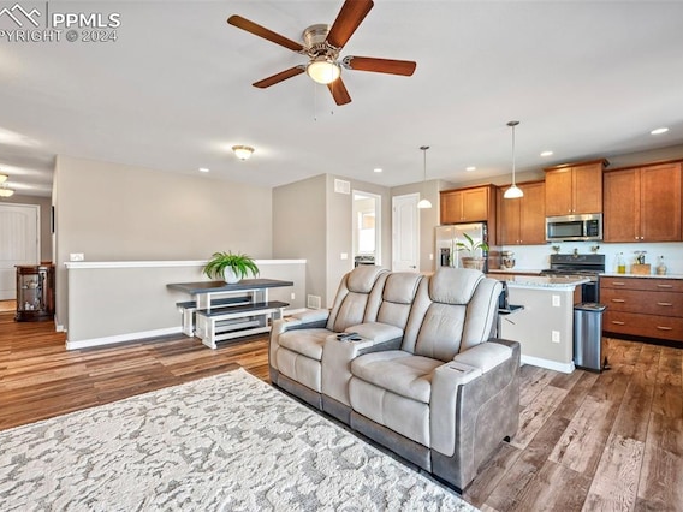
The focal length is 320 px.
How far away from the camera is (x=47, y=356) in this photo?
4018 mm

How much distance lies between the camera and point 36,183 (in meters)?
6.90

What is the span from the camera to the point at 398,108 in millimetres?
3185

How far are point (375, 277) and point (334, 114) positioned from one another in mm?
1737

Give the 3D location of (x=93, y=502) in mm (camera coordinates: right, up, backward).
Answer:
(-1216, -1215, -1642)

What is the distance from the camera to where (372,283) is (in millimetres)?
3054

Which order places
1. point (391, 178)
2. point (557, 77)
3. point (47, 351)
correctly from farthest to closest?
point (391, 178) → point (47, 351) → point (557, 77)

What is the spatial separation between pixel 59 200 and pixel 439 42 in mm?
5580

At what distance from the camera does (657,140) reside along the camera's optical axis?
3.97 metres

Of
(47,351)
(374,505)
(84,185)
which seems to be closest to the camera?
(374,505)

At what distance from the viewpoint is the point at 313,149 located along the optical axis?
4.55 metres

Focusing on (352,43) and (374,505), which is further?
(352,43)

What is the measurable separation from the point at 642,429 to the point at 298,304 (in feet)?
16.7

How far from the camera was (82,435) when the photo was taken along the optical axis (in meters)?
2.25

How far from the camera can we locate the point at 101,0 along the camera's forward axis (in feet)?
6.22

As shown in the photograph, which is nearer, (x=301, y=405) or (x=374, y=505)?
(x=374, y=505)

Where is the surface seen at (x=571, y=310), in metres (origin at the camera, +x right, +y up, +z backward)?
(2.37, -0.56, -3.21)

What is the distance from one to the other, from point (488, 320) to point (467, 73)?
1932 mm

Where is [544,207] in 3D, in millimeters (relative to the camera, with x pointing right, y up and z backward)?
(3394, 813, -5257)

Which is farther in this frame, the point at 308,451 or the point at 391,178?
the point at 391,178

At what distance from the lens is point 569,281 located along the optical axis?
11.1 ft

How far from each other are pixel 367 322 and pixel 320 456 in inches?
43.4

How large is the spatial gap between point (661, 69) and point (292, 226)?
5573 mm
